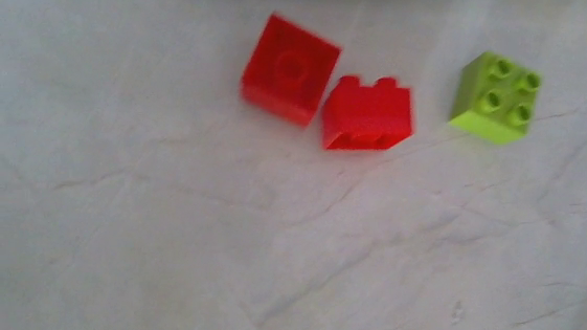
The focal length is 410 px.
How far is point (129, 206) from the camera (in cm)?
16.9
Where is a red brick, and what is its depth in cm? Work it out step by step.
Position in the image: (291, 67)
Edge pixels: (270, 112), (308, 31)
Span in pixels = √((308 - 270)² + (112 - 31)²) = 89 px
True span ≈ 3.6 cm
Distance = focal length × true span / span in pixels = 410 × 3.6 / 89 = 16.6 cm
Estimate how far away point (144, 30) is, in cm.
17.3
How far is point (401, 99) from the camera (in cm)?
16.3
